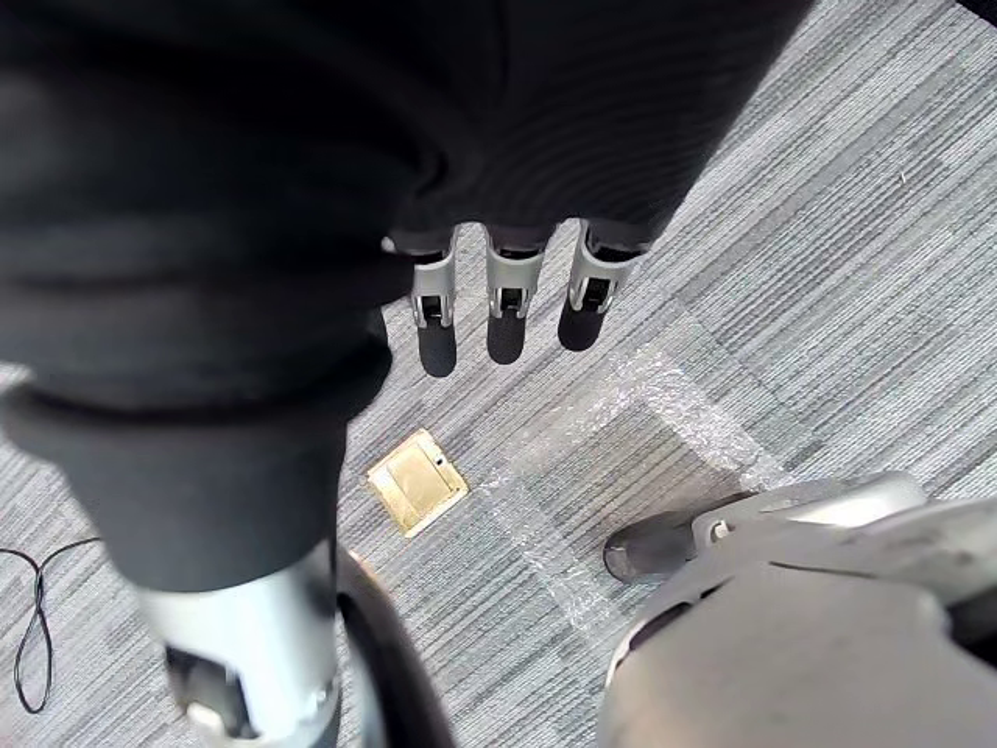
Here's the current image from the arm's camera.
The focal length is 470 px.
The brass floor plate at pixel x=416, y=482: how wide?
Around 0.104 meters.
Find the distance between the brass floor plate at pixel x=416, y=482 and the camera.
Around 0.613 meters.
